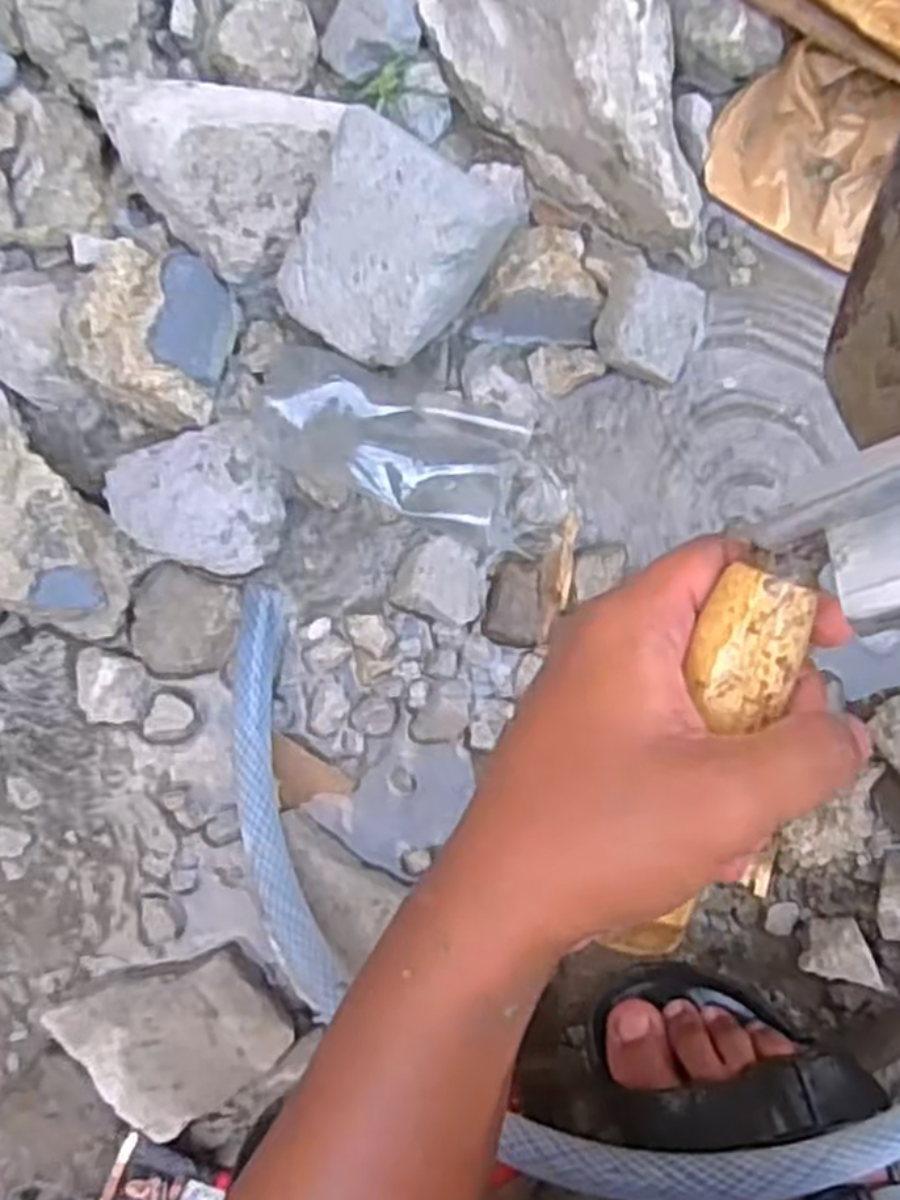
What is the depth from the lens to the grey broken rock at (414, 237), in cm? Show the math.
Edges: (438, 152), (341, 353)
Physical size across the view ≈ 10.7 cm
Size in pixels = √((438 − 341)² + (353 − 152)²) = 223 px
Focal length ≈ 970 px
Depth = focal length × physical size / size in pixels = 970 × 10.7 / 223 = 46.5 cm
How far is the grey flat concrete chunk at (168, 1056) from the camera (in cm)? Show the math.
Edges: (97, 1093), (257, 971)
Physical size across the view ≈ 10.6 cm
Size in pixels = √((257 − 97)² + (1093 − 971)²) = 201 px
Depth = focal length × physical size / size in pixels = 970 × 10.6 / 201 = 51.2 cm
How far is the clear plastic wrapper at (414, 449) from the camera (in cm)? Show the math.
Edges: (263, 405), (567, 499)
Physical size across the view ≈ 16.0 cm
Size in pixels = √((567 − 263)² + (499 − 405)²) = 318 px
Depth = focal length × physical size / size in pixels = 970 × 16.0 / 318 = 48.8 cm
